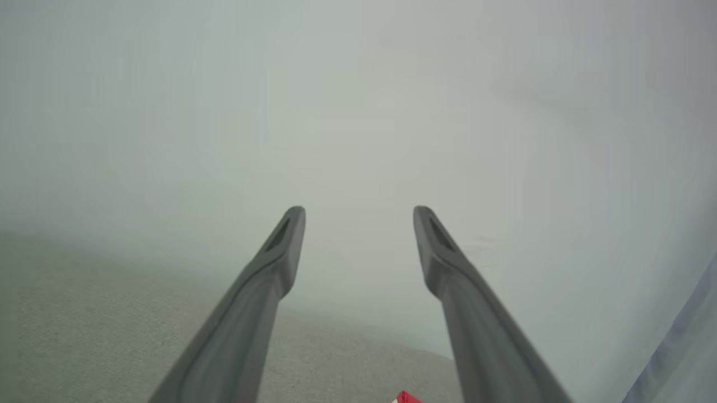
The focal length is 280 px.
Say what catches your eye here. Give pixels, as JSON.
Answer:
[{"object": "garment", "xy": [407, 398]}]

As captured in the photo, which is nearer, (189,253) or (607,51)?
(607,51)

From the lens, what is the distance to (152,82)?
0.56 meters

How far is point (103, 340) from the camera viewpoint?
308 mm

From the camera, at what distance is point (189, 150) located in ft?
1.90

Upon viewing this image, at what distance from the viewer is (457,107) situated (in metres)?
0.53

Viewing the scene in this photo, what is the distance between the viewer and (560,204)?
54.7 centimetres

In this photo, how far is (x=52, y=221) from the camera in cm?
63.5

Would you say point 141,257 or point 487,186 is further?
point 141,257

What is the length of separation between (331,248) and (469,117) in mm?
388

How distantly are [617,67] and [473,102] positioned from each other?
273 millimetres

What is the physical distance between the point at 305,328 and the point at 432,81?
0.49m

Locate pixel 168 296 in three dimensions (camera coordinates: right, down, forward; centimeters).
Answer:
(-29.5, 15.4, 42.1)

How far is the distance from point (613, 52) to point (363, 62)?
46.5cm

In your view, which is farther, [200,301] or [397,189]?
[397,189]

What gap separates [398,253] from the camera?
0.59 meters

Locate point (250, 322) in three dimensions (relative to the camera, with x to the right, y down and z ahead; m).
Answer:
(-0.025, 0.029, 0.064)

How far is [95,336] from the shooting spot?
30.9 centimetres
